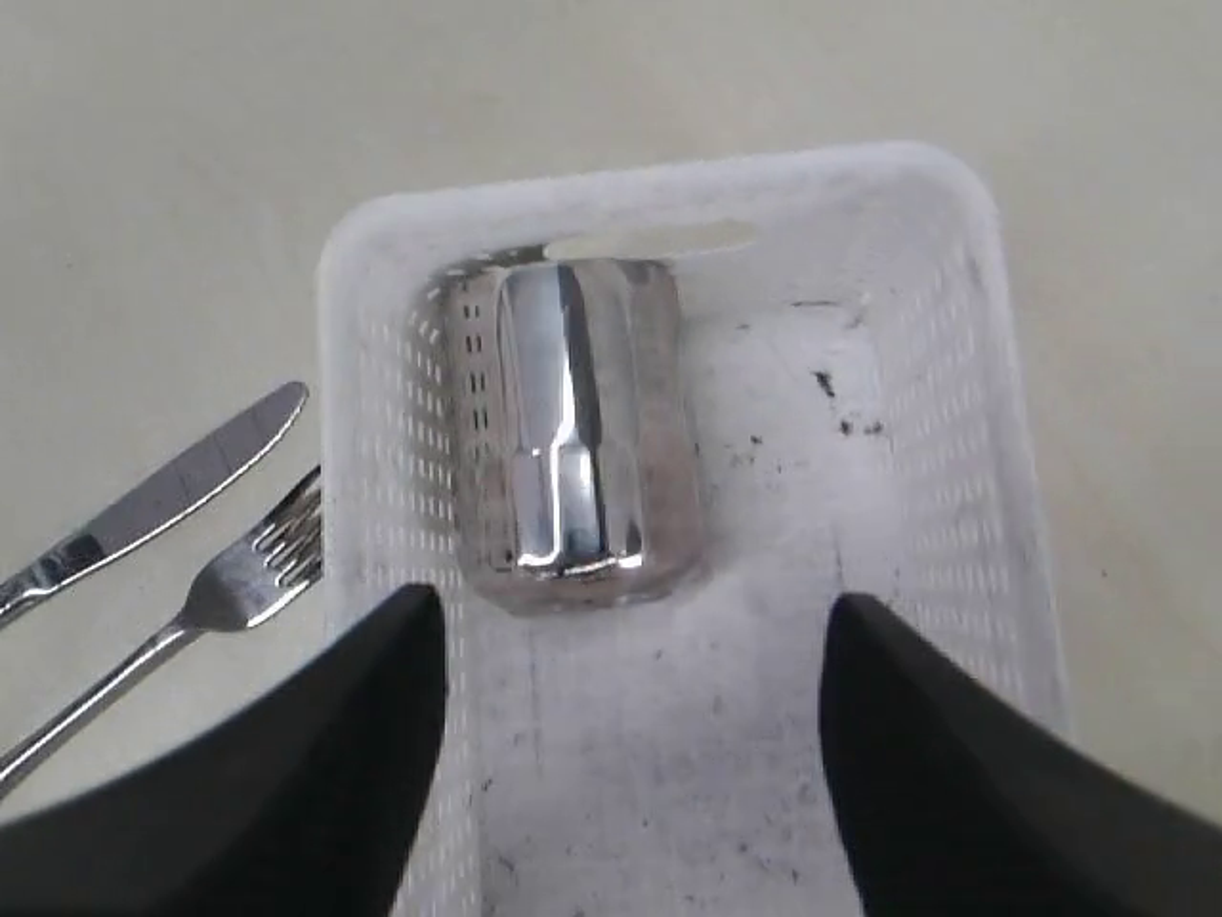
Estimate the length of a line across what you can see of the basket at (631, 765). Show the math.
Real size ≈ 14.6 cm
Opposite edges: (327, 587), (1037, 509)
Apparent size = √((1037 - 327)² + (587 - 509)²) = 714 px
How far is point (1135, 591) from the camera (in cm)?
26.6
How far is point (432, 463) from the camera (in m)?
0.25
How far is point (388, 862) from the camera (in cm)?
9.8
